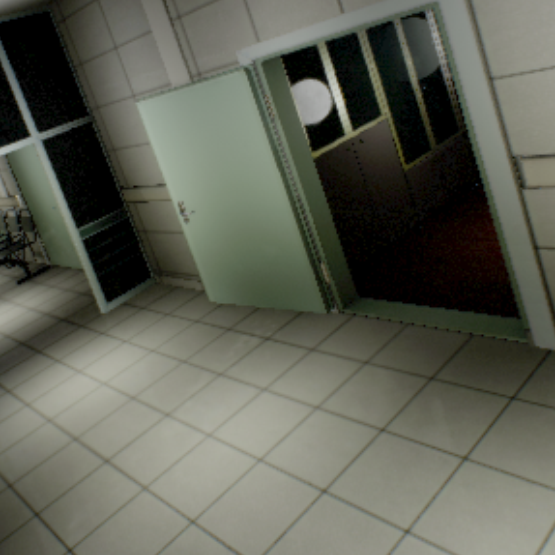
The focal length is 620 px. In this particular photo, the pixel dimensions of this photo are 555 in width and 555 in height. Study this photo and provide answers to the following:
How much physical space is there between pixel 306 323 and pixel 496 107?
2.39 meters

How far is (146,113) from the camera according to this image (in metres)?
5.28

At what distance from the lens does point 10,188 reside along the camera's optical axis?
31.1ft

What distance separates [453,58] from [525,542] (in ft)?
7.46

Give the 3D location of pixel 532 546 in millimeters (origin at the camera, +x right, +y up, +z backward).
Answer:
(987, -1013, -2781)

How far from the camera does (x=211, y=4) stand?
171 inches

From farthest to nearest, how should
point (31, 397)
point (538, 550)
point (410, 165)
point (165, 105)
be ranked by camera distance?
1. point (410, 165)
2. point (31, 397)
3. point (165, 105)
4. point (538, 550)

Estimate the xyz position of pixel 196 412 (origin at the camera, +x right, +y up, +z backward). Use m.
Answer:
(-0.57, -0.87, -4.42)

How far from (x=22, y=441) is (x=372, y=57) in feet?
14.1

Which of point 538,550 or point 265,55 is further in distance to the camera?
point 265,55

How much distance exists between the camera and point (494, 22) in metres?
3.05

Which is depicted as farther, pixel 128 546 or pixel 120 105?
pixel 120 105

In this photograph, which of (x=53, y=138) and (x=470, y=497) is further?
(x=53, y=138)

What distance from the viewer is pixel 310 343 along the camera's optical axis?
4791mm

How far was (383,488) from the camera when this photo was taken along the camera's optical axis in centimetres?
329

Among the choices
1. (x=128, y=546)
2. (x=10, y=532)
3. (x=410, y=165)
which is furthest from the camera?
(x=410, y=165)

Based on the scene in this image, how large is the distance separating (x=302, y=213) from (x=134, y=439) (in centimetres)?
199

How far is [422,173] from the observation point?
603 centimetres

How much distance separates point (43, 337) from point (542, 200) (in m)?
5.24

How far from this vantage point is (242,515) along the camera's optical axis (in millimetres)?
3422

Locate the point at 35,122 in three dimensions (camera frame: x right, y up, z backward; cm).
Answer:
(-251, 161, -604)

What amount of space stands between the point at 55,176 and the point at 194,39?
7.94 ft

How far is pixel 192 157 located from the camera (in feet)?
17.0
